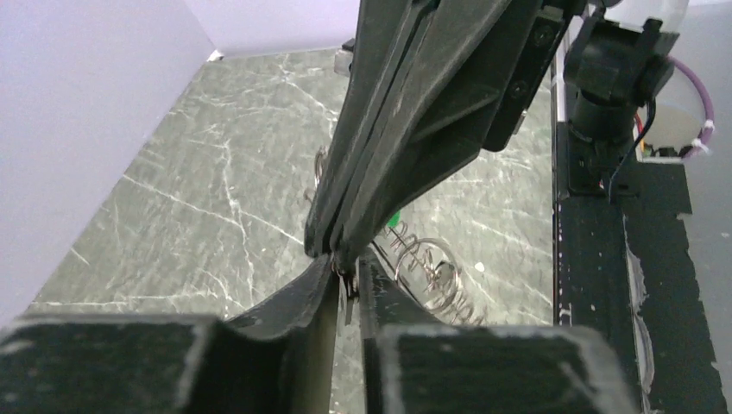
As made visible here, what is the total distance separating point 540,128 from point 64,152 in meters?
0.71

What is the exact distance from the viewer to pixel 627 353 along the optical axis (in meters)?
0.32

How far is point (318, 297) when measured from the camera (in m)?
0.09

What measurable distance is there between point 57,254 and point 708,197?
86.7 cm

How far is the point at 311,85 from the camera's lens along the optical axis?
0.67m

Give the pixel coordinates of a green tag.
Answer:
(392, 221)

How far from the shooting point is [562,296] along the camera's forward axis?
0.36 metres

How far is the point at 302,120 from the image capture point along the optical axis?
2.041 feet

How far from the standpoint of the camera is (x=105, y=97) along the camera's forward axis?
637mm

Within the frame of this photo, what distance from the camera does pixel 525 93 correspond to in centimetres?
12.9

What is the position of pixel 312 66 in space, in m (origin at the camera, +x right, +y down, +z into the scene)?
(-0.099, -0.270, 0.704)

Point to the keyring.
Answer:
(428,270)

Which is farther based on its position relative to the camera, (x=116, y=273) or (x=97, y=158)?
(x=97, y=158)

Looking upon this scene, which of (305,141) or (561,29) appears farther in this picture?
(305,141)

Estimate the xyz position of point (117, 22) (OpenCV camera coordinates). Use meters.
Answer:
(-0.433, -0.327, 0.646)

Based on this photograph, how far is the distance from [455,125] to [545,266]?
0.31 meters

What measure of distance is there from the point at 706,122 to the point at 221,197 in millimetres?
630

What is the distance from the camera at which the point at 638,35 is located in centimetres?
32.7

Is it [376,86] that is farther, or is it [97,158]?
[97,158]
